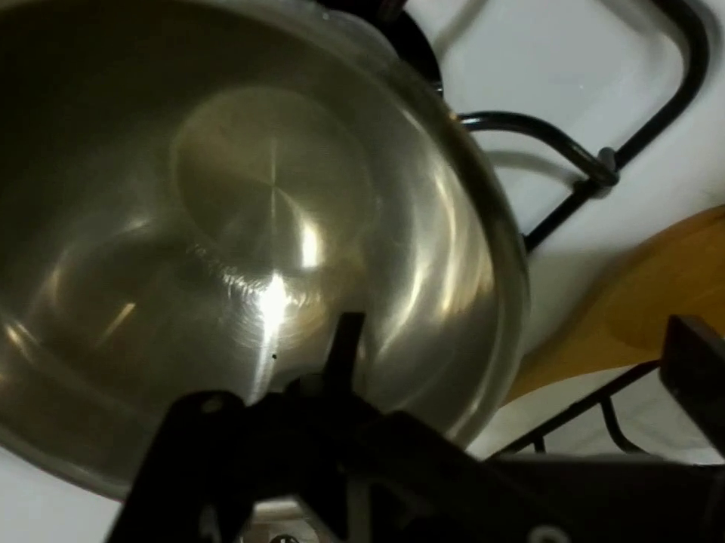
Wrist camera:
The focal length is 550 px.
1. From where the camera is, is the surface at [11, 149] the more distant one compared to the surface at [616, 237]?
no
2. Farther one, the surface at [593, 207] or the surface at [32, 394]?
The surface at [593, 207], by depth.
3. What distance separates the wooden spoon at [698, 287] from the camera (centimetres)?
Close to 24.1 cm.
